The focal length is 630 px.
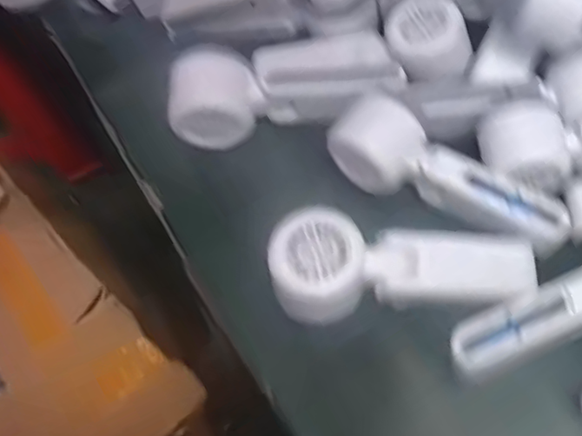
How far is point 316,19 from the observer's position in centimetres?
50.1

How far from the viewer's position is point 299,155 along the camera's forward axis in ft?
1.645

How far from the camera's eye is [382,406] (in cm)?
37.5

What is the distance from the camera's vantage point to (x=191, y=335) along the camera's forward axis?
125.5 cm

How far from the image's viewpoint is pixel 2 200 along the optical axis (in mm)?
732

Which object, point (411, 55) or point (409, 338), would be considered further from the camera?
point (411, 55)

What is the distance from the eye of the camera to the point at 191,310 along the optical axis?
4.087 feet

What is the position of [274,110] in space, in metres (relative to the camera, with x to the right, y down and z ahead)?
(-0.010, -0.079, 0.465)

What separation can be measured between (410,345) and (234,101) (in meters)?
0.215

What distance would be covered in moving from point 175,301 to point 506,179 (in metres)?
0.917

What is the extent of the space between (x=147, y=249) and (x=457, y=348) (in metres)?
0.866

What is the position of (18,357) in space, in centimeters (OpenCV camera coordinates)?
(-27.4, 14.2, 72.4)

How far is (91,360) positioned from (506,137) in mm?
519

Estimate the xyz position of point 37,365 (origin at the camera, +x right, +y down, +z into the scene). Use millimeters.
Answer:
(-254, 150, 718)

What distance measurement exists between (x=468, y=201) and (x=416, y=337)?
95 millimetres

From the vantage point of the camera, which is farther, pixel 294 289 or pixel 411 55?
pixel 411 55

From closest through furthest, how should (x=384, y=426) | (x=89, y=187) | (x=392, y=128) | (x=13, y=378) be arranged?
1. (x=384, y=426)
2. (x=392, y=128)
3. (x=13, y=378)
4. (x=89, y=187)

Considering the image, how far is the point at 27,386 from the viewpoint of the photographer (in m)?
0.717

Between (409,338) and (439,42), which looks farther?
(439,42)

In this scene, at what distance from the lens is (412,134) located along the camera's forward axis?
413 millimetres

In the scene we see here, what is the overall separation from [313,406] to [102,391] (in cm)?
41.1

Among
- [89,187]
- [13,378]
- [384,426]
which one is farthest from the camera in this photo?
[89,187]

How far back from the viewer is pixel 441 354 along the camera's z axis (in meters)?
0.370
